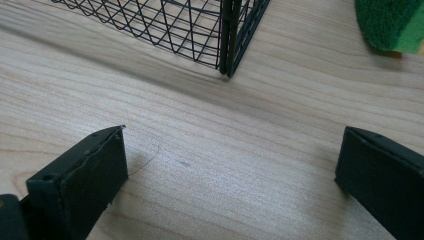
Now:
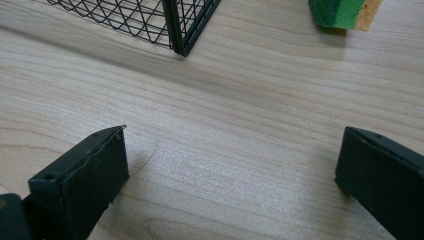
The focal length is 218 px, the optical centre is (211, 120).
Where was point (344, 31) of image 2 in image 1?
[399, 53]
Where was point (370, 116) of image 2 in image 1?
out of view
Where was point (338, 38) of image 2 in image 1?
[392, 61]
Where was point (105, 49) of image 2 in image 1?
[144, 66]
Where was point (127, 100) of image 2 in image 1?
[171, 125]
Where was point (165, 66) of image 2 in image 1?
[209, 87]
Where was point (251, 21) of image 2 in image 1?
[297, 39]
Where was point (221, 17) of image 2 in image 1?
[265, 33]
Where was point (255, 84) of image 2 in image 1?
[307, 111]
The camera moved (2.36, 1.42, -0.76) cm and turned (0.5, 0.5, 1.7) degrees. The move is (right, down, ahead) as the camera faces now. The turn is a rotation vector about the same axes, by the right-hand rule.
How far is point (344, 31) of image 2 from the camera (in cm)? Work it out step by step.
Match in image 1: (399, 53)
Lens distortion: small
Without the rotation = (399, 53) rotated by (-0.5, -0.5, -1.7) degrees = (393, 50)
Parallax in x = 393 - 344 = 49 px
Pixels from centre = 393 - 211 = 182 px
Depth = (focal length * move right - pixels from centre * move ahead) / parallax = (218 * 2.36 - 182 * (-0.76)) / 49 = (514.48 - (-138.32)) / 49 = 652.8 / 49 = 13.3 cm
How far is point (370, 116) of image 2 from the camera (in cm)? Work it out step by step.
Match in image 1: out of view, so can't triangulate
Depth by eye ~ 10.8 cm
